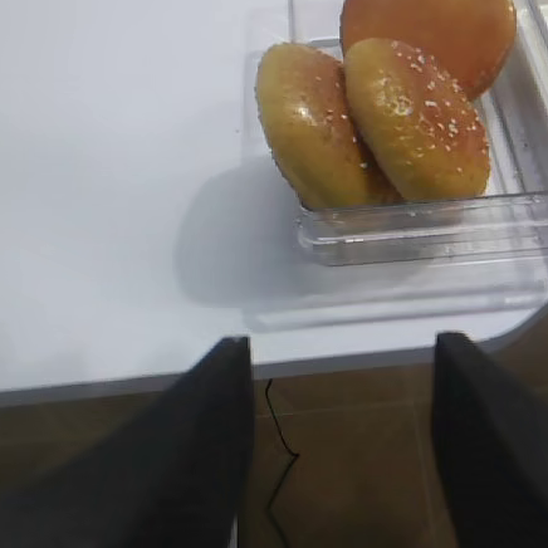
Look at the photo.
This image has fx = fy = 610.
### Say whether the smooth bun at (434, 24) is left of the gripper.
No.

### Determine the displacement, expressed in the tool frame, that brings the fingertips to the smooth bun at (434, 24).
Right by 0.056 m, then up by 0.066 m, then forward by 0.258 m.

